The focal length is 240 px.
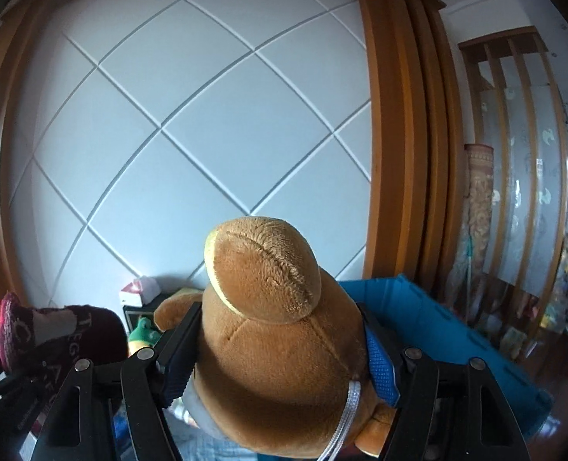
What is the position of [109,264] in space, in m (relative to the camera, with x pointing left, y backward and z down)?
(0.594, -0.652, 0.109)

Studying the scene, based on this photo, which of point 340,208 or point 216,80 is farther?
point 340,208

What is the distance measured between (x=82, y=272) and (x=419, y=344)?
1061mm

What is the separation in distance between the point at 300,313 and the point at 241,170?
2.272ft

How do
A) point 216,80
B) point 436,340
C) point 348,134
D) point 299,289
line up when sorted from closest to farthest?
point 299,289
point 436,340
point 216,80
point 348,134

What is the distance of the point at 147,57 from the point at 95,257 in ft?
2.324

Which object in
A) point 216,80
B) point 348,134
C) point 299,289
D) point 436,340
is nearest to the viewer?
point 299,289

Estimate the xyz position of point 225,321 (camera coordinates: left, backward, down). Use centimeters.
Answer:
(2.1, -8.0, 3.2)

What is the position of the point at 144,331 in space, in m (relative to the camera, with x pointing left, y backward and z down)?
(0.364, -0.508, 0.262)

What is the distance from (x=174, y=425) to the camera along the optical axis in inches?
14.57

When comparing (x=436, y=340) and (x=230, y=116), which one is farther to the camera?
(x=230, y=116)

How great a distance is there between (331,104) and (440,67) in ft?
1.898

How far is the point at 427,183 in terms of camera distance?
2.539 feet

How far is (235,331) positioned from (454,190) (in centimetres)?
103.4

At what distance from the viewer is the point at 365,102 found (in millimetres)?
778

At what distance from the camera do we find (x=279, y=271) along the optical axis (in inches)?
3.21

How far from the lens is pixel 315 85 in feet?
2.361

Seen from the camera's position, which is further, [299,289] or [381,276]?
[381,276]

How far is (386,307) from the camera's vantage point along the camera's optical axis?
0.608 metres

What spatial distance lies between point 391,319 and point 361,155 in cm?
56.8

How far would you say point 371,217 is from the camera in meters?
0.797

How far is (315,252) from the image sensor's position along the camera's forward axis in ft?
2.764

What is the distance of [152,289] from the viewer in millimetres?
658
